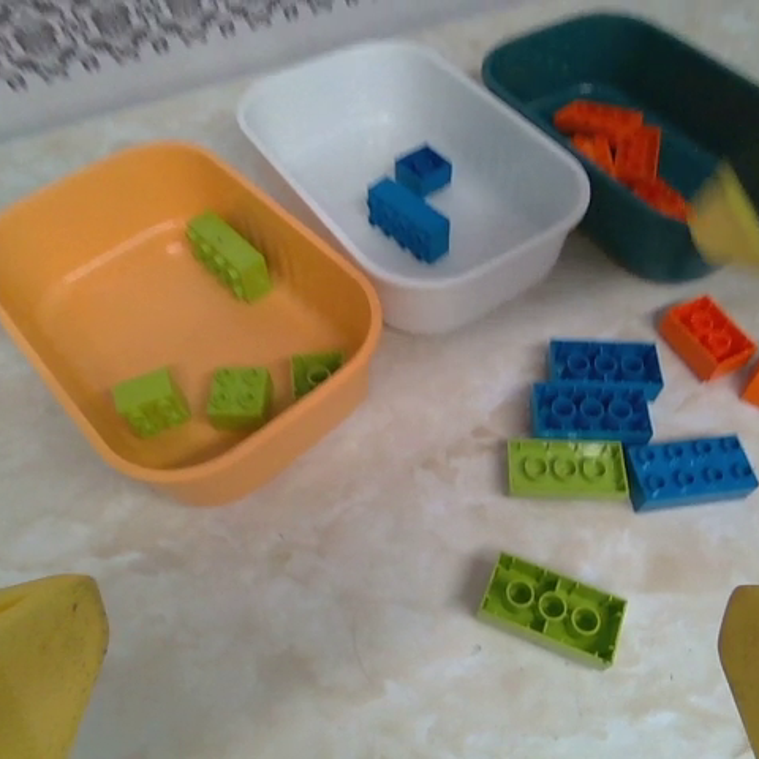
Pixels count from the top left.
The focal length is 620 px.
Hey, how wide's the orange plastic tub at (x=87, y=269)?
162 millimetres.

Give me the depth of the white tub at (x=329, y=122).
490 millimetres.

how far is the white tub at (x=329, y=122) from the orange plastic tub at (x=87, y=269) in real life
214 millimetres.

